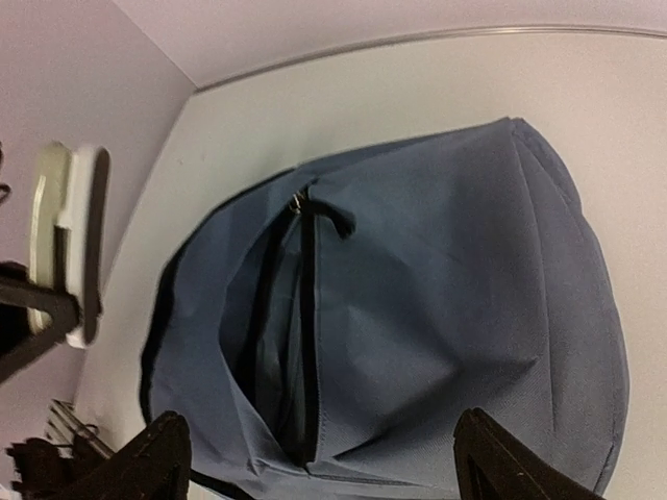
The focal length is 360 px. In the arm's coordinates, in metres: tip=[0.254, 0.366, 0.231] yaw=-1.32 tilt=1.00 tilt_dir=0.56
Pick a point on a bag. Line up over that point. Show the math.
Bag: pixel (388, 289)
Spot straight below the gripper: (409, 422)
Offset right in the image ≈ -0.005 m
Offset up in the image ≈ 0.073 m
Image right, in the arm's axes = (cos(yaw), sin(yaw)) = (cos(-1.32), sin(-1.32)) = (0.248, -0.969)
Image up, in the arm's axes = (-sin(yaw), cos(yaw)) = (0.969, 0.248)
Move = offset right · image right + offset up · image up = -0.005 · (0.248, -0.969) + 0.073 · (0.969, 0.248) = (0.069, 0.023) m
Goal = tip + move = (0.254, 0.366) + (0.069, 0.023) = (0.323, 0.389) m
Distance to move = √(0.069² + 0.023²) = 0.073 m
Lined up before the move (within 0.02 m)? 0.073 ≥ 0.02, so no
